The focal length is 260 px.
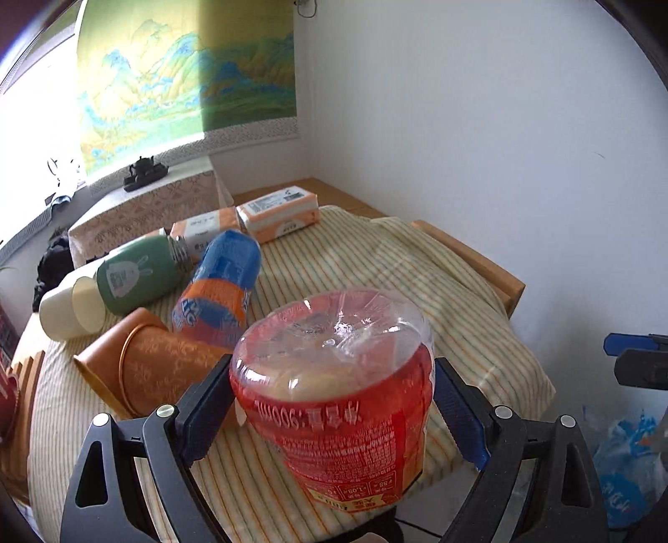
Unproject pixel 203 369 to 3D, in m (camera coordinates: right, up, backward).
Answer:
(-0.082, -0.053, -0.137)

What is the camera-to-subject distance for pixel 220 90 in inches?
44.70

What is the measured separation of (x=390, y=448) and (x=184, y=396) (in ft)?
0.245

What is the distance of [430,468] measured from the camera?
13.3 cm

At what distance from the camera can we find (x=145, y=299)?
245mm

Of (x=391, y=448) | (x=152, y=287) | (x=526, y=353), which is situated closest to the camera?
(x=391, y=448)

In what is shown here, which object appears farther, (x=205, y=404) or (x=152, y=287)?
(x=152, y=287)

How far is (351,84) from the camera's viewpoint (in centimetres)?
101.9

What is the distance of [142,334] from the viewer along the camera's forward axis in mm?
142

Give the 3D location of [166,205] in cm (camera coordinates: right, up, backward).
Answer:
(-66.4, 30.9, -81.3)

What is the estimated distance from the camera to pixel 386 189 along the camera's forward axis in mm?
1145

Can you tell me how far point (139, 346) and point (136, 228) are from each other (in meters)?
0.971

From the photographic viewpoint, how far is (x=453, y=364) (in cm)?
19.5

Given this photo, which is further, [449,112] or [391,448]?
[449,112]

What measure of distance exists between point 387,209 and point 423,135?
0.441m

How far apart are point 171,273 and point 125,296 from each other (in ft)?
0.219

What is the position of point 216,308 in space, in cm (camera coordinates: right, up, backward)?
(-9.2, -1.8, -18.2)

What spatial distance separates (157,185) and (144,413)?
1.025 metres

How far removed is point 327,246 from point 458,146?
688 mm

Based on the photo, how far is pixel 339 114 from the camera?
4.010 feet

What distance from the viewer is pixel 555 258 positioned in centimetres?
53.0

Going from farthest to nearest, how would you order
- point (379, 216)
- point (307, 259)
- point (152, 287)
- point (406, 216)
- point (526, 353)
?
point (379, 216), point (406, 216), point (307, 259), point (152, 287), point (526, 353)

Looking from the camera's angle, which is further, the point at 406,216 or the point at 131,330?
the point at 406,216
